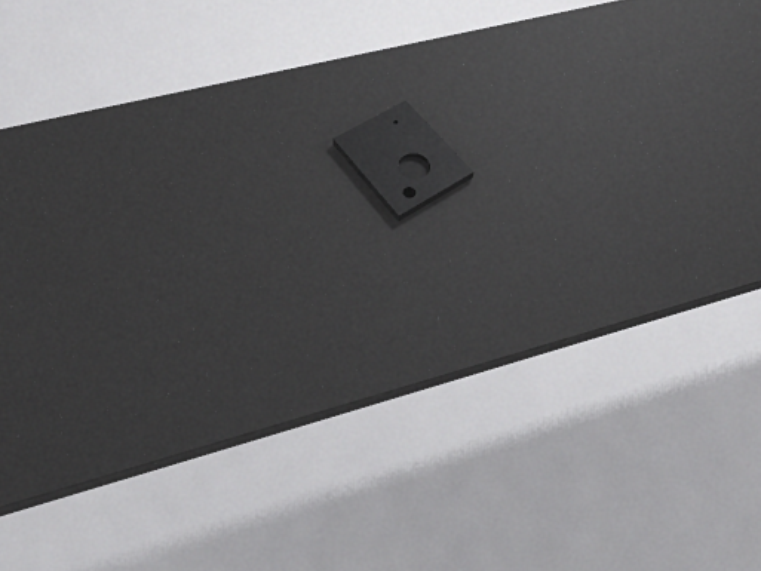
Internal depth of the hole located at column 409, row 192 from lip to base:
0.5 inches
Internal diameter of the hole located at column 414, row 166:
1.7 inches
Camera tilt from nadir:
27°
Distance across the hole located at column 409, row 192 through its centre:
0.7 inches
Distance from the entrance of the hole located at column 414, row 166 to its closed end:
0.3 inches
